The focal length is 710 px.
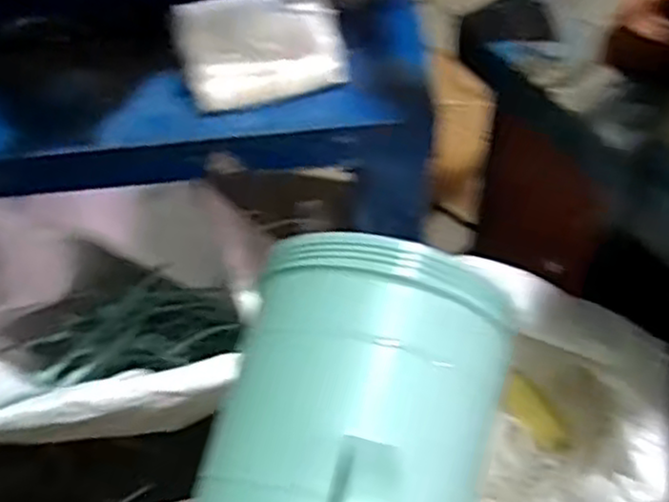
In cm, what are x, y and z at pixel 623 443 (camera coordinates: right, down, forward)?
(26.1, 17.4, 60.8)

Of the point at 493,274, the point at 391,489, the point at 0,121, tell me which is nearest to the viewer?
the point at 391,489

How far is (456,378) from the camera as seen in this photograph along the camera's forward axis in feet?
1.219

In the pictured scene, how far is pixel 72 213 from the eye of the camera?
83.5 cm

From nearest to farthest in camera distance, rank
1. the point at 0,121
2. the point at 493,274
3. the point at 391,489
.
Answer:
the point at 391,489
the point at 0,121
the point at 493,274

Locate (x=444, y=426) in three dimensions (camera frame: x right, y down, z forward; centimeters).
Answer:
(5.9, 9.5, 36.6)

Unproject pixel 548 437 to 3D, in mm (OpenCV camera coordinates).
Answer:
(219, 192, 694)

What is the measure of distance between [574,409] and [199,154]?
0.429 metres

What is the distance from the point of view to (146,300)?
94.8cm

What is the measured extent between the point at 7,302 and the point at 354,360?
2.064 feet

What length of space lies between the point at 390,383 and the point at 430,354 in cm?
2.7

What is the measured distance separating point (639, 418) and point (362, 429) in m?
0.360

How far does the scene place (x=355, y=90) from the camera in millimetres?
636

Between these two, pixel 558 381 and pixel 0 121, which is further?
pixel 558 381

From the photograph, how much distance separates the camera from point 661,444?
0.591 metres

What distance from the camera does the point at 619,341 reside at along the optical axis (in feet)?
2.126

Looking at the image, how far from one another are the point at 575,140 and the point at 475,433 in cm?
45.5

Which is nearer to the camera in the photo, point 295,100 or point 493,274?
point 295,100

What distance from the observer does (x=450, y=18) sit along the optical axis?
82.7cm

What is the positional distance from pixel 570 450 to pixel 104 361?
1.877 feet

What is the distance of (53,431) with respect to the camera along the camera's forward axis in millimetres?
758

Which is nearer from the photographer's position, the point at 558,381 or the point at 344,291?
the point at 344,291

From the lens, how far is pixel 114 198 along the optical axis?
33.65 inches
